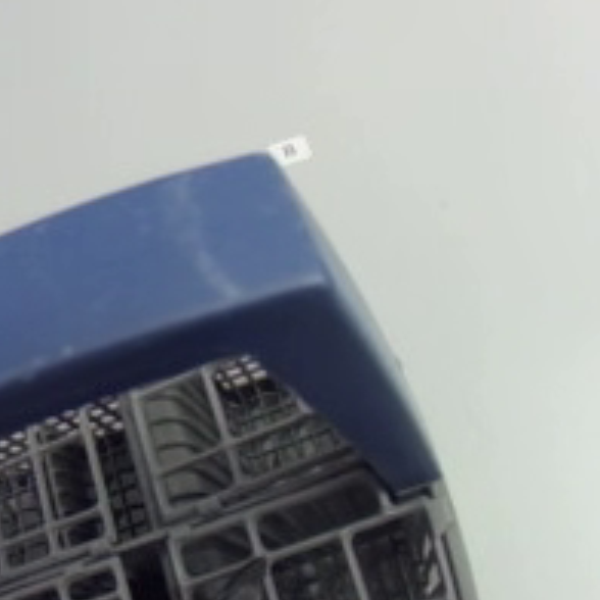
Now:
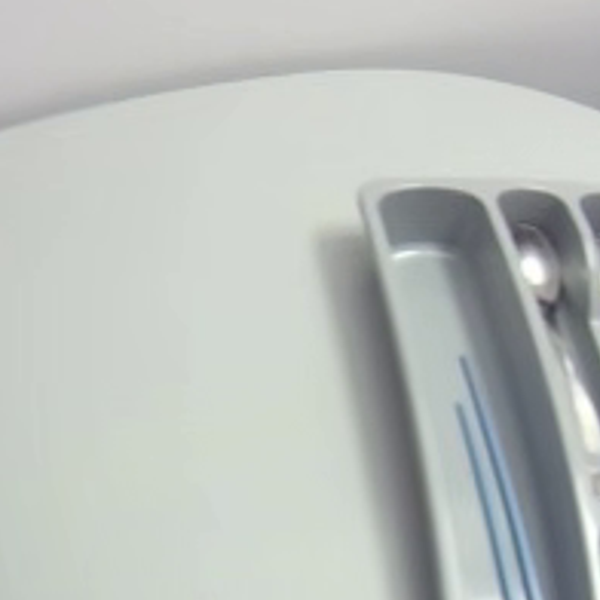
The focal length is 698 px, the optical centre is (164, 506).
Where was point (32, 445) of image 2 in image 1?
[488, 264]
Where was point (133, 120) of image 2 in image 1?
out of view
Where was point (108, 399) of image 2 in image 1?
[577, 195]
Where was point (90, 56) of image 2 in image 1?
out of view
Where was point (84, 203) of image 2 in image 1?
out of view
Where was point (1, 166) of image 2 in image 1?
out of view
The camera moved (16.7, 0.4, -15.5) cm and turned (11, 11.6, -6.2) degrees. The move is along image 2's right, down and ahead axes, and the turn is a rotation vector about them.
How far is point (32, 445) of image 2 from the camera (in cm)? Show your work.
Match in image 1: (488, 264)
Lens distortion: too large to triangulate
Estimated depth ~ 43.5 cm
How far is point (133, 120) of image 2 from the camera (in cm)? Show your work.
Match in image 1: out of view, so can't triangulate
Estimated depth ~ 54.7 cm
